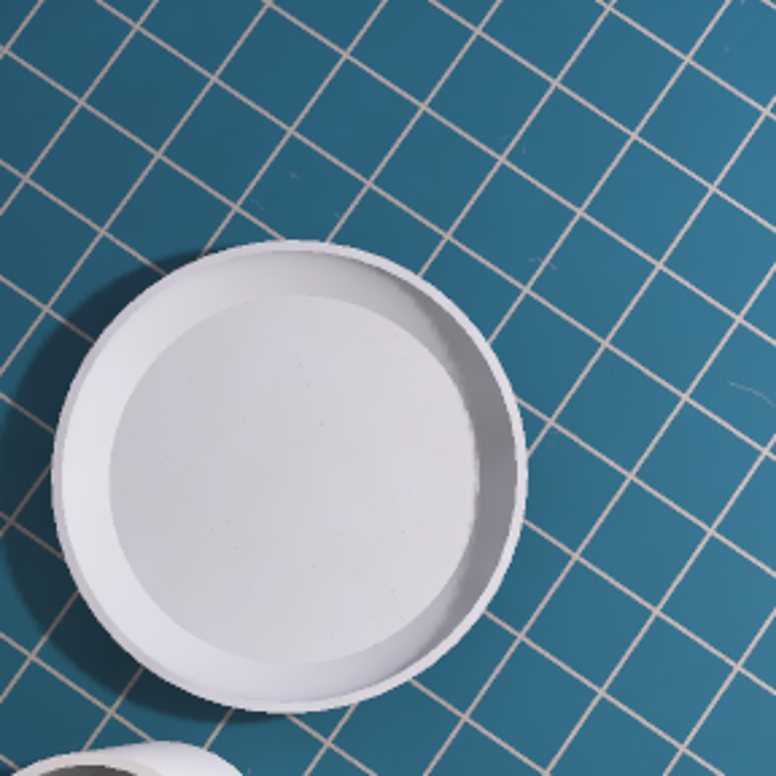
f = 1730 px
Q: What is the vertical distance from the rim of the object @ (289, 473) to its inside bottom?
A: 0.010 m
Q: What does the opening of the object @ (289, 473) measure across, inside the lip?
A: 0.132 m
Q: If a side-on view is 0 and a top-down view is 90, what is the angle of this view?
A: 79°
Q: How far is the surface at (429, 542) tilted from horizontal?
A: 0°
